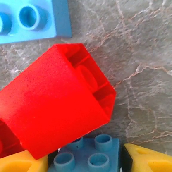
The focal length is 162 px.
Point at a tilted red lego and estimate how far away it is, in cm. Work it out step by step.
Position in the image: (55, 116)
Edges: (12, 131), (100, 70)
Apparent size = √((100 - 12)² + (131 - 70)²) = 107 px
True size ≈ 4.3 cm
Depth = focal length · true size / apparent size = 162 · 4.3 / 107 = 6.5 cm
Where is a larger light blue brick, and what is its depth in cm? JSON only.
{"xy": [9, 17], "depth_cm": 6.5}
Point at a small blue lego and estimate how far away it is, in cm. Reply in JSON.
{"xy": [88, 169], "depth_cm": 7.0}
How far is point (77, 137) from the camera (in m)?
0.06
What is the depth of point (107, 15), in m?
0.07
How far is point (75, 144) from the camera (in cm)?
8.2
